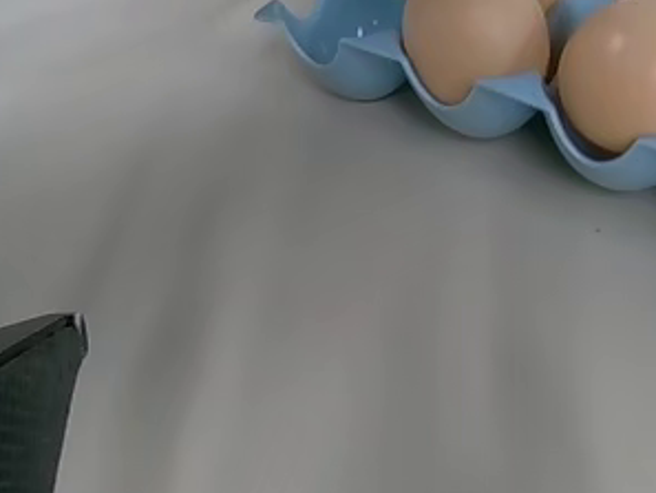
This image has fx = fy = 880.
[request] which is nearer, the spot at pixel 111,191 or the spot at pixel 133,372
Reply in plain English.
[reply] That would be the spot at pixel 133,372.
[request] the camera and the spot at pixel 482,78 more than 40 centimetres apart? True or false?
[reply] False
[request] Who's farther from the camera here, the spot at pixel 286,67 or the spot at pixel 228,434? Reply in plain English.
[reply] Looks like the spot at pixel 286,67.
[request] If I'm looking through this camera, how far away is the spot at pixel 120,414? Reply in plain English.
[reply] That's 20.4 centimetres.
